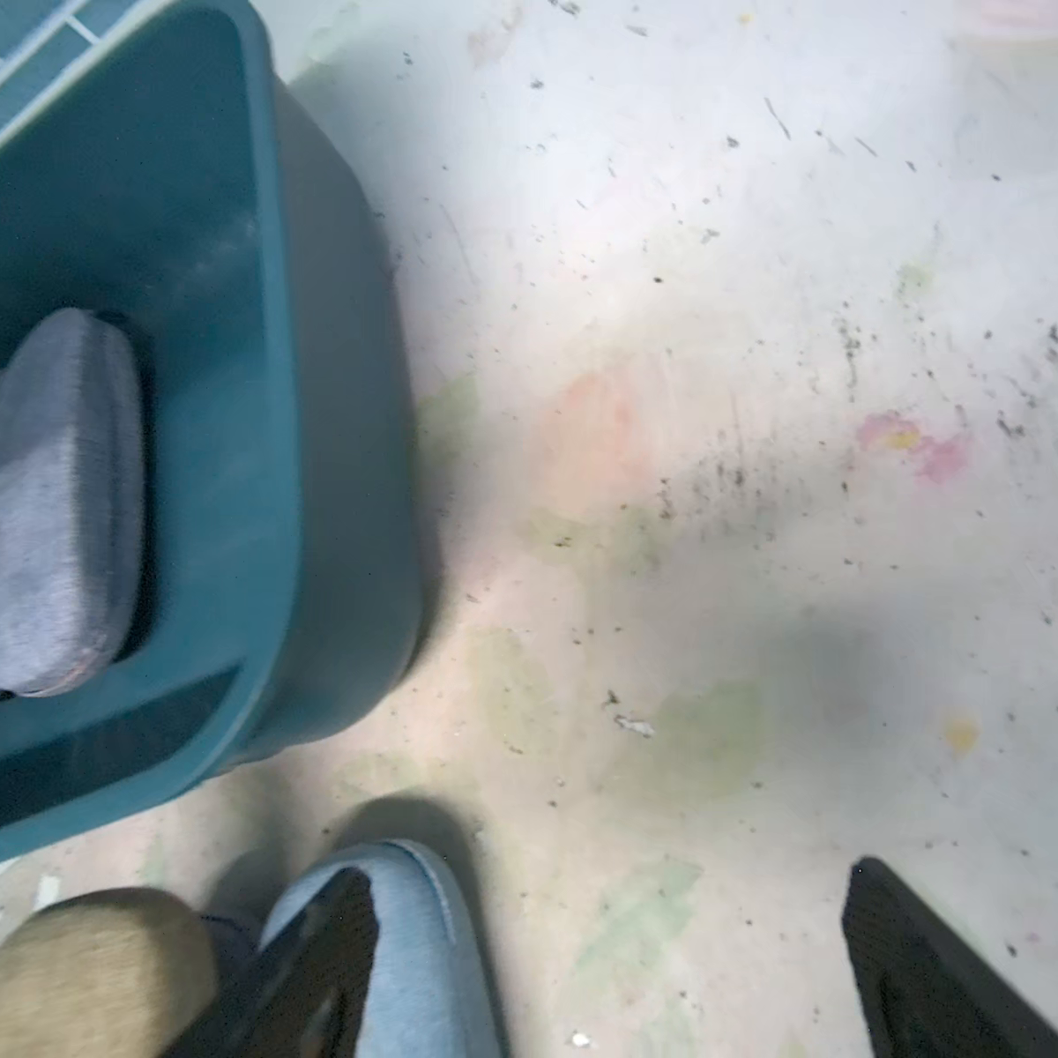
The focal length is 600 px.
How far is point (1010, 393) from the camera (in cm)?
15.1
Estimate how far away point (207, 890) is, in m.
0.217
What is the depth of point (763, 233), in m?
0.186
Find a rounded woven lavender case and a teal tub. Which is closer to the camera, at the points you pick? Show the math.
Rounded woven lavender case: at (60, 504), depth ≈ 23.1 cm
Teal tub: at (171, 204), depth ≈ 26.1 cm
Comparison: 23.1 < 26.1
Closer to the camera: rounded woven lavender case
